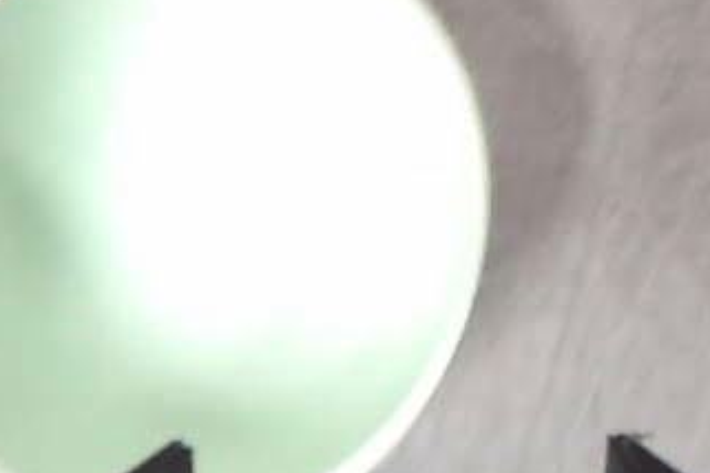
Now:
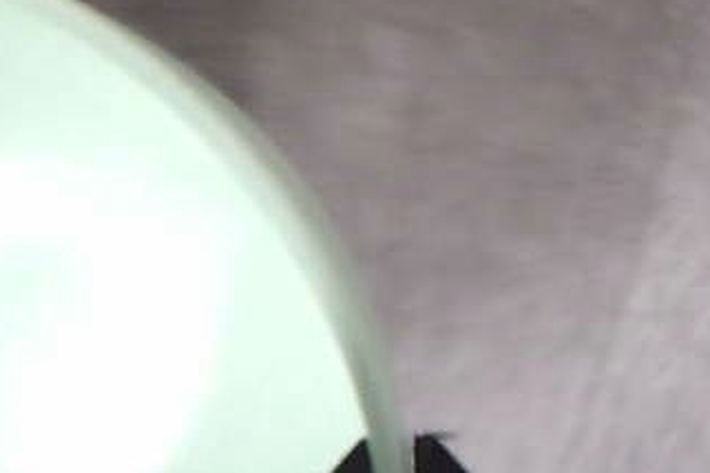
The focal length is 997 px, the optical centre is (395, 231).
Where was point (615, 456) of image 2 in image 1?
[584, 404]
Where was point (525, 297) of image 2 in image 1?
[507, 270]
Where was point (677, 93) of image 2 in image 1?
[618, 109]
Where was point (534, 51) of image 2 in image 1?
[512, 82]
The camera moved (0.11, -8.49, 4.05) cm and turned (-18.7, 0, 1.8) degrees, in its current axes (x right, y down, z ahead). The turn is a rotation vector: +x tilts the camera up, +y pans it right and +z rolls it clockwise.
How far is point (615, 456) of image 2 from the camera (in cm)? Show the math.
In image 1: (584, 404)
Lens distortion: small
Without the rotation = (584, 404) rotated by (18.7, 0, -1.8) degrees = (584, 70)
Disparity in y = 70 - 456 = -386 px
Pixels from centre = 70 - 231 = -161 px
Depth = (focal length * move down - pixels from centre * move ahead) / disparity = (997 * (-8.49) - (-161) * 4.05) / (-386) = (-8464.53 - (-652.05)) / (-386) = -7812.48 / (-386) = 20.2 cm
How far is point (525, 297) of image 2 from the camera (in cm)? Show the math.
In image 1: (507, 270)
Lens distortion: small
Without the rotation = (507, 270) rotated by (18.7, 0, -1.8) degrees = (508, -67)
Disparity in y = -67 - 297 = -364 px
Pixels from centre = -67 - 231 = -298 px
Depth = (focal length * move down - pixels from centre * move ahead) / disparity = (997 * (-8.49) - (-298) * 4.05) / (-364) = (-8464.53 - (-1206.9)) / (-364) = -7257.63 / (-364) = 19.9 cm
